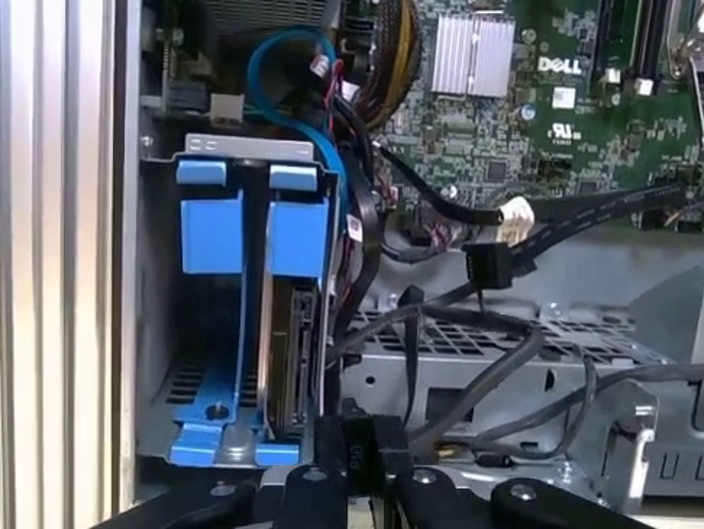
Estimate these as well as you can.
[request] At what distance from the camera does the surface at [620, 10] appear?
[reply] 320 mm
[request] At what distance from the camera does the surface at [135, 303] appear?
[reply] 191 mm
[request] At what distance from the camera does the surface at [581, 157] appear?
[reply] 351 mm
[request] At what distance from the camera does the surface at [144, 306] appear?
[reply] 217 mm
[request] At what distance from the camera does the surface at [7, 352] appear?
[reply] 346 mm
